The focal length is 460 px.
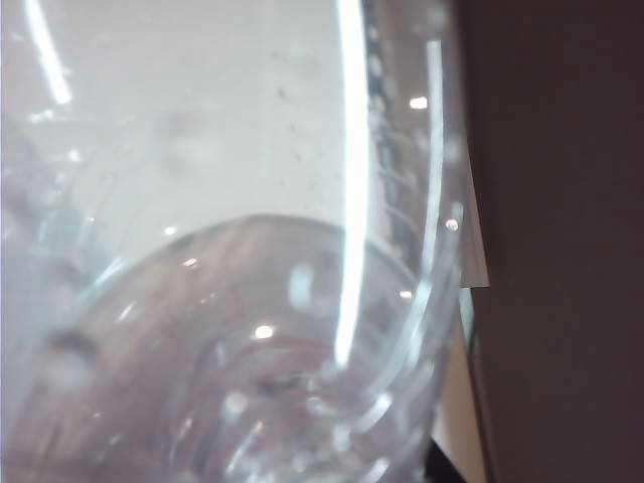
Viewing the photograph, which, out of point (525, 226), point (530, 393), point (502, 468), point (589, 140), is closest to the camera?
point (589, 140)

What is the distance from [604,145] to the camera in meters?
0.421

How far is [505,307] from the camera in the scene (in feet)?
1.726

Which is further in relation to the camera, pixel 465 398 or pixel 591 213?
pixel 465 398

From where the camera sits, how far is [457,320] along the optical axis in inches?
22.01

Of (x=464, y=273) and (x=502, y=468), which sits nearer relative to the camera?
(x=464, y=273)

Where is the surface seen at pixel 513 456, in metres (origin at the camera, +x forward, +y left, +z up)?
(0.571, -0.231, -0.269)

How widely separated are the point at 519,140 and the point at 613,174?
9.2 centimetres

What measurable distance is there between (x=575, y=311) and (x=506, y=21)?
0.301 metres

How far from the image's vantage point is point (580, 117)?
1.410 feet

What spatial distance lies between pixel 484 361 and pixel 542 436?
4.05 inches

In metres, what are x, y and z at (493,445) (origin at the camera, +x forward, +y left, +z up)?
(0.589, -0.212, -0.263)

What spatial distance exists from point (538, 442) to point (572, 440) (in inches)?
1.54

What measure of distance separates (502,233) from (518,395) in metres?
0.199

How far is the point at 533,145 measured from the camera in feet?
1.521

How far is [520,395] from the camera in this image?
21.41 inches

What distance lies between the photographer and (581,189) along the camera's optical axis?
44.6cm

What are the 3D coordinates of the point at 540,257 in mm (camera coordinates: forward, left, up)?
(487, -226, -18)

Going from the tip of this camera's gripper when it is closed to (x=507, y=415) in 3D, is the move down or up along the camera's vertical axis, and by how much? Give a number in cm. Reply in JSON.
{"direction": "down", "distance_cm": 17.7}

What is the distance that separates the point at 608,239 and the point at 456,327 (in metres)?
0.195

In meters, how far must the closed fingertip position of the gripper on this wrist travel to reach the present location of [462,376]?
0.515

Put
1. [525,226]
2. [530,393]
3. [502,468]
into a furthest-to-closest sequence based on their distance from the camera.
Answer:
[502,468]
[530,393]
[525,226]

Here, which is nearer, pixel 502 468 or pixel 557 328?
pixel 557 328

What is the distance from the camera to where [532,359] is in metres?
0.522

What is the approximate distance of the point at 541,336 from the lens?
20.03 inches

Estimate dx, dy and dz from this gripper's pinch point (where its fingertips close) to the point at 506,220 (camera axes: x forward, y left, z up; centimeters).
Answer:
(40.4, -20.4, 5.8)
